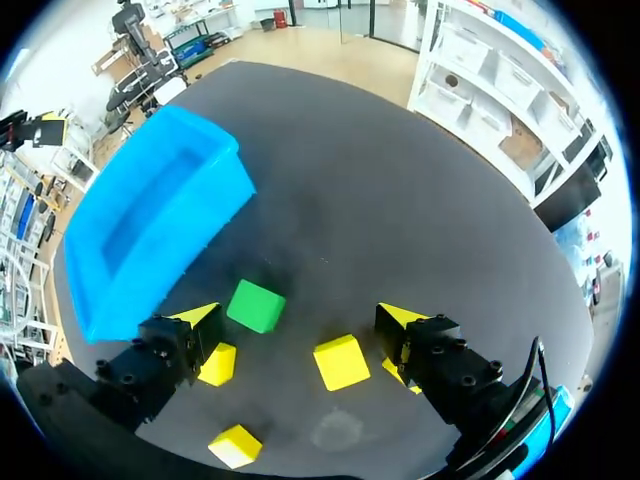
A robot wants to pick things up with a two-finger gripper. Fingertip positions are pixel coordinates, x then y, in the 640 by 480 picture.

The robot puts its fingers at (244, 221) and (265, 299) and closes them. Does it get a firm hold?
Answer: No

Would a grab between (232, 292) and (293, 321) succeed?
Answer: Yes

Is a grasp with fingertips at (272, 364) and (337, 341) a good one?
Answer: No

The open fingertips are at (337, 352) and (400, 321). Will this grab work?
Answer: No

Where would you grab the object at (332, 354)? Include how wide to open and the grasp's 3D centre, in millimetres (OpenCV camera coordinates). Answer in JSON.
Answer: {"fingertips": [[307, 369], [373, 344]], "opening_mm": 51, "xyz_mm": [24, 90, 133]}

